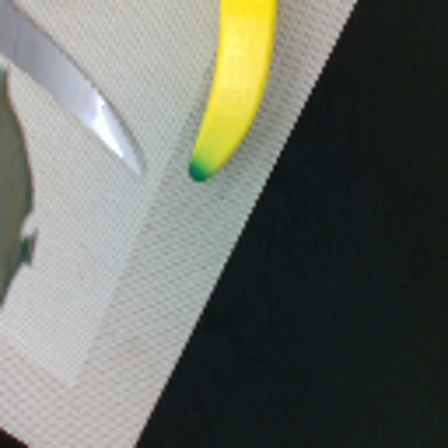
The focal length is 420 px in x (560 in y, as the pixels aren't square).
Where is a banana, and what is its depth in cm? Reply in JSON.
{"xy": [246, 26], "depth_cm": 17.4}
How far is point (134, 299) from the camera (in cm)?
23.4
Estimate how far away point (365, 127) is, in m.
0.195
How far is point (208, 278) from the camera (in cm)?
22.7
